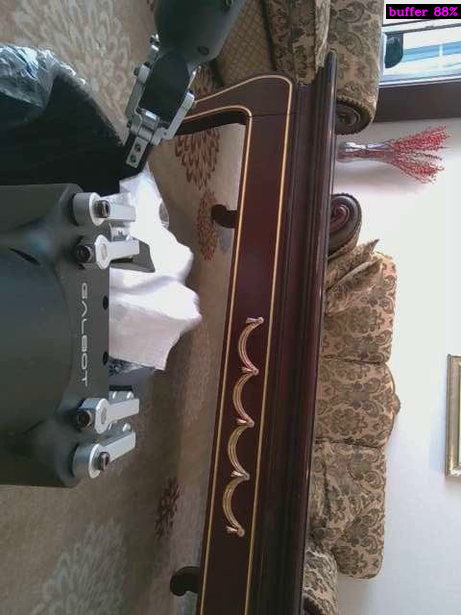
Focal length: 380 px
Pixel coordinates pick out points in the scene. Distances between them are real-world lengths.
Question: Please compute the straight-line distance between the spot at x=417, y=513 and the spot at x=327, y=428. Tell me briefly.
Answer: Best guess: 3 ft.

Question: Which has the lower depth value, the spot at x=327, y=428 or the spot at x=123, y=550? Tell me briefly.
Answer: The spot at x=123, y=550 is nearer the lens.

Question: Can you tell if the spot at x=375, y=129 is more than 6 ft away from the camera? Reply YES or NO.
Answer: YES.

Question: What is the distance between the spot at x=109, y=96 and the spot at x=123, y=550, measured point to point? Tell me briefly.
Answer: Looks like 4 ft.

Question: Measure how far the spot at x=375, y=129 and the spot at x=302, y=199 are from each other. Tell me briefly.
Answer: I get 9 ft.

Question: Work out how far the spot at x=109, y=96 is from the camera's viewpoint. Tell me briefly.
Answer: 3 ft from the camera.

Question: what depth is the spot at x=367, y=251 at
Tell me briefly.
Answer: Around 7 ft.

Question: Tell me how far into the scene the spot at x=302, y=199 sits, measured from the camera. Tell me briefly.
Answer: Roughly 3 ft from the viewpoint.

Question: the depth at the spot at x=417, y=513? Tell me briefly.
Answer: Estimated at 8 ft.

